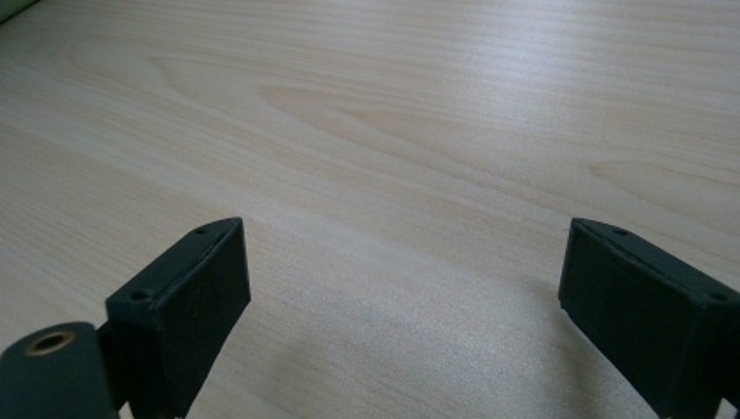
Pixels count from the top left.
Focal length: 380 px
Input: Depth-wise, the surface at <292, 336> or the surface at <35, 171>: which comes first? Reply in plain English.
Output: Should be the surface at <292, 336>.
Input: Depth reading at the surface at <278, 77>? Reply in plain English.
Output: About 18.5 centimeters.
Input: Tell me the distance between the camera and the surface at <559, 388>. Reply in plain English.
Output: Its depth is about 9.4 centimeters.
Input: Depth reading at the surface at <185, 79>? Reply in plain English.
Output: I'd say 19.7 centimeters.
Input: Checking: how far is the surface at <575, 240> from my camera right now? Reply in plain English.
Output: Somewhere near 7.9 centimeters.
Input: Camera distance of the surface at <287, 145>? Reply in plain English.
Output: The surface at <287, 145> sits about 15.7 centimeters away.
